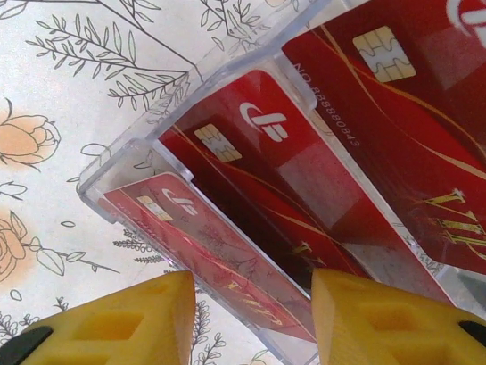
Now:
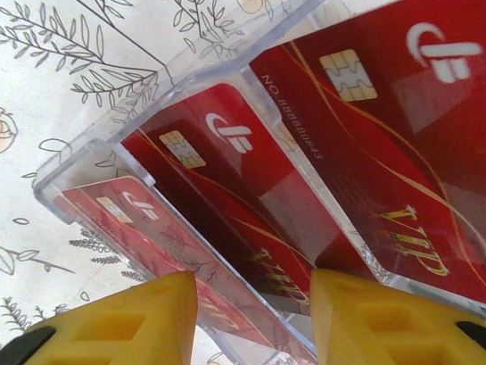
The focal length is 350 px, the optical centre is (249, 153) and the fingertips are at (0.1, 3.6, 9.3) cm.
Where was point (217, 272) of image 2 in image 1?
[257, 269]
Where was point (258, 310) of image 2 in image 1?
[301, 305]
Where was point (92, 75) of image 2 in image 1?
[126, 79]
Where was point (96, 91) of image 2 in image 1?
[131, 95]
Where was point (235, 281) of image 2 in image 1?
[277, 277]
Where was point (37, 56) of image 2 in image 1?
[75, 65]
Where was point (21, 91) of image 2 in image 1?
[62, 99]
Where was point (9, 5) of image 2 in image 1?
[47, 19]
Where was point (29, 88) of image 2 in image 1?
[69, 97]
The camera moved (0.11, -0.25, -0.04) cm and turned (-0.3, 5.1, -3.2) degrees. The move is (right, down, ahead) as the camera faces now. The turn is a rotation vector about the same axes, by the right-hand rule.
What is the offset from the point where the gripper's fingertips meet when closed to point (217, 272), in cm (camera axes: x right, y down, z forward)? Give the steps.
In image 1: (257, 269)
Lens distortion: small
Without the rotation = (257, 269) rotated by (0.3, -5.1, 3.2) degrees = (219, 267)
Disparity in y = 267 - 272 = -5 px, too small to triangulate
Estimated depth ~ 9.5 cm
Right of the camera = (x - centre x) * depth / focal length = (217 - 249) * 9.5 / 350 = -0.9 cm
Down from the camera = (y - centre y) * depth / focal length = (272 - 153) * 9.5 / 350 = 3.2 cm
Offset = (right, down, depth) - fingertips = (-0.9, 3.2, 9.5) - (0.1, 3.6, 9.3) = (-1.0, -0.4, 0.2) cm
Between the fingers? yes
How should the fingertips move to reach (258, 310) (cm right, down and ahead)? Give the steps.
In image 1: (301, 305)
Lens distortion: small
Without the rotation = (301, 305) rotated by (0.3, -5.1, 3.2) degrees = (261, 303)
Disparity in y = 303 - 310 = -7 px, too small to triangulate
Estimated depth ~ 10.3 cm
Right of the camera = (x - centre x) * depth / focal length = (258 - 249) * 10.3 / 350 = 0.3 cm
Down from the camera = (y - centre y) * depth / focal length = (310 - 153) * 10.3 / 350 = 4.6 cm
Offset = (right, down, depth) - fingertips = (0.3, 4.6, 10.3) - (0.1, 3.6, 9.3) = (0.2, 1.0, 1.0) cm
Between the fingers? maybe
